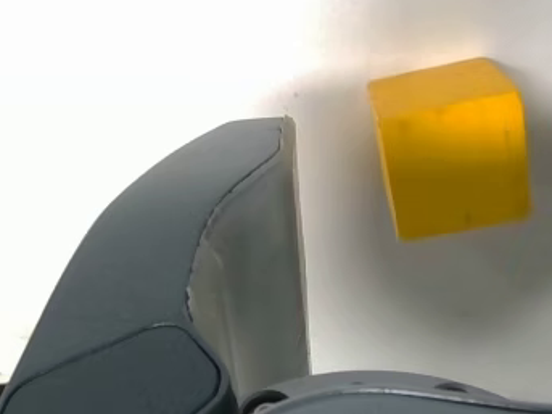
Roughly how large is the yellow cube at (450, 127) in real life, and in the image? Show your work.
Real size ≈ 5.4 cm
Opposite edges: (440, 66), (469, 231)
Size in the image = √((469 − 440)² + (231 − 66)²) = 168 px
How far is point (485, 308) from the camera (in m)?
0.248
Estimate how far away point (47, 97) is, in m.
0.216
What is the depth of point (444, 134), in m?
0.177
